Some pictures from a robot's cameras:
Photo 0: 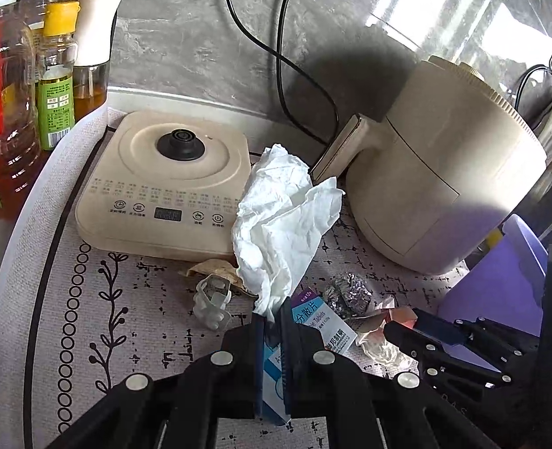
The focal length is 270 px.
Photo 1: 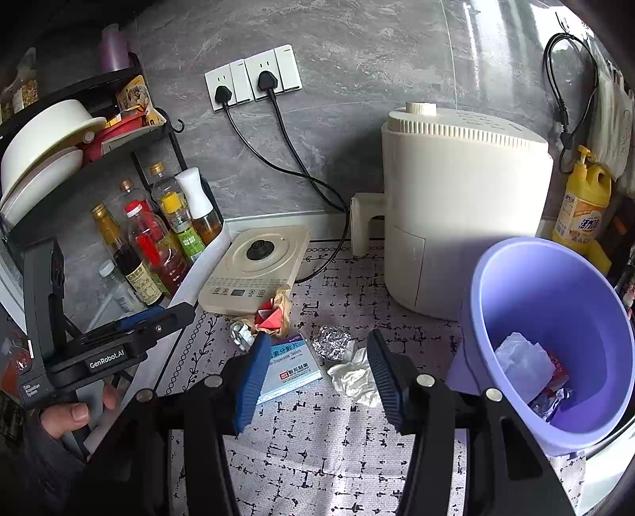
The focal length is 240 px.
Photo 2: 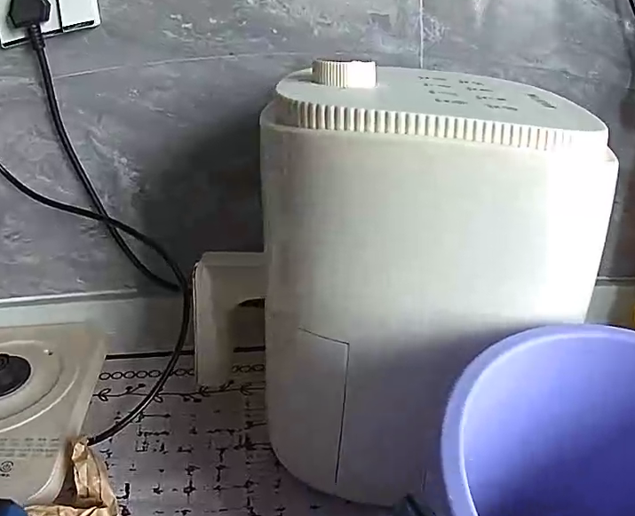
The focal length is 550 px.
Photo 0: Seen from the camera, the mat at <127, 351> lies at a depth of 6 inches.
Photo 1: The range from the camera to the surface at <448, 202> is 8 inches.
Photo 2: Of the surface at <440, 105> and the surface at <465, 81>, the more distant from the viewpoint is the surface at <465, 81>.
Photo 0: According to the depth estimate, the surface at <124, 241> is 7 inches from the camera.
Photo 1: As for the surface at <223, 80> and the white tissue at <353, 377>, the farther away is the surface at <223, 80>.
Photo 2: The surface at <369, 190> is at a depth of 10 inches.
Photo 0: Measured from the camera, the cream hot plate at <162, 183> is 10 inches away.
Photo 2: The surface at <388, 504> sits 13 inches from the camera.
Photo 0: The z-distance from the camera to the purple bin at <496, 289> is 8 inches.
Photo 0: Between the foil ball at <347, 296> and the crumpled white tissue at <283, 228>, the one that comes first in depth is the crumpled white tissue.
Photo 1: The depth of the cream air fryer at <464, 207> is 8 inches.
